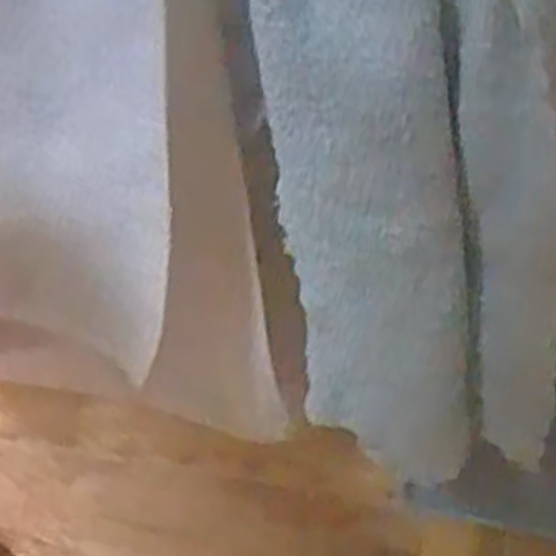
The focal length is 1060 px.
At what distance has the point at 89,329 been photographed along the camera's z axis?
0.527m

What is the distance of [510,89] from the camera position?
0.375 meters

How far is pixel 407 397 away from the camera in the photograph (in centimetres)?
50.0

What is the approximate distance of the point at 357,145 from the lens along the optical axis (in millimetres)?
395

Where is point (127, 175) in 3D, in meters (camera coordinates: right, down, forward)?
(-0.064, -0.044, 0.462)

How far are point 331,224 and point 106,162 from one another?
4.00 inches

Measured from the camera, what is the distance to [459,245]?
436 mm

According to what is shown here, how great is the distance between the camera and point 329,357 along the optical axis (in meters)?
0.501

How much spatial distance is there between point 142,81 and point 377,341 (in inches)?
6.19

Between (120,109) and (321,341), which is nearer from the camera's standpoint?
(120,109)

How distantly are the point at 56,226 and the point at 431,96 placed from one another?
19.4 cm

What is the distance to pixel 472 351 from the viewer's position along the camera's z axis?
47.5 centimetres

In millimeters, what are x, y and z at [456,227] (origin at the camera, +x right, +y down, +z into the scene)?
(73, -20, 429)

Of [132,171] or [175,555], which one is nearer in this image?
[132,171]

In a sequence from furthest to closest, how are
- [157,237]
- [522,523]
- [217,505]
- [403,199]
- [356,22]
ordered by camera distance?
1. [217,505]
2. [522,523]
3. [157,237]
4. [403,199]
5. [356,22]

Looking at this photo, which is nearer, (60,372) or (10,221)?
(10,221)

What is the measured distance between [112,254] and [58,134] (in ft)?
0.202

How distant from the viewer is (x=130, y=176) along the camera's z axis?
462mm

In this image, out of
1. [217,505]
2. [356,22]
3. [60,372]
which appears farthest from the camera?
[217,505]

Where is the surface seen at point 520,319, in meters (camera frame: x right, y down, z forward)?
(0.104, 0.018, 0.451)

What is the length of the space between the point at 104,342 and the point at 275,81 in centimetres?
18.6

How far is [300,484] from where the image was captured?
75.2cm

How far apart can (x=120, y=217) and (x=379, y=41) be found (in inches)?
6.25
